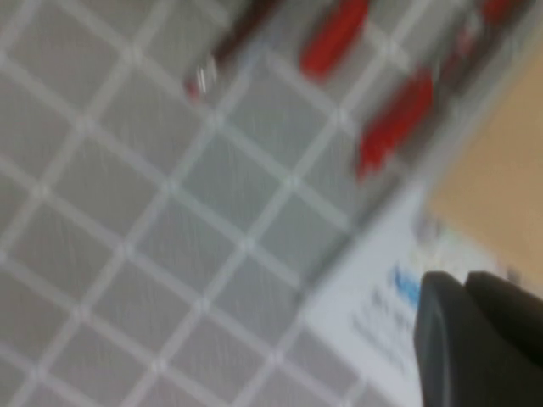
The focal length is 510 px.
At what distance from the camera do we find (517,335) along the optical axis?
0.239ft

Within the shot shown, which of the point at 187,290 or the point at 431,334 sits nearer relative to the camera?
the point at 431,334

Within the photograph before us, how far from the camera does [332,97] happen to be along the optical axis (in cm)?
24.4

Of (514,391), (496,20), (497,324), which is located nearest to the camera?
(514,391)

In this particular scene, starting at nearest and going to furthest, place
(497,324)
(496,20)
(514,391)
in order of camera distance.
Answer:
(514,391) < (497,324) < (496,20)

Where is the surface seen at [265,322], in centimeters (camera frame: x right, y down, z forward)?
(0.1, 5.8, 26.2)

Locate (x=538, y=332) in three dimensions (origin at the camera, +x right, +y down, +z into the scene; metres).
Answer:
(0.040, 0.018, 0.075)

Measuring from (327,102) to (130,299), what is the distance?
0.138 meters

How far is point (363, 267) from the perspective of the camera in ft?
0.830

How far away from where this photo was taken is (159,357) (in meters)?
0.263

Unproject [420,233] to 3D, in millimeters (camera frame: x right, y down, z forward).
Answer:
(75, 12, 249)

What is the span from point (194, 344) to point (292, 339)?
0.164 feet

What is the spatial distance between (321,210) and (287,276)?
0.038 meters

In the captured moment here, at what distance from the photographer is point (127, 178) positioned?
0.247 meters

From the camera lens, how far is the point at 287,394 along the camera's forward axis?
0.268 metres

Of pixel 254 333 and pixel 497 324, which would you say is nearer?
pixel 497 324

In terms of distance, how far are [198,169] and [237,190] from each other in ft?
0.070

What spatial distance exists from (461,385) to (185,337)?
225 mm

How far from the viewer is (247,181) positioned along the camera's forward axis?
249 millimetres

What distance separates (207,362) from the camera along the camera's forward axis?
26.4 centimetres

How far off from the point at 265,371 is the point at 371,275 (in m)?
0.074

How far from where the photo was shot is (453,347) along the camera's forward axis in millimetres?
68
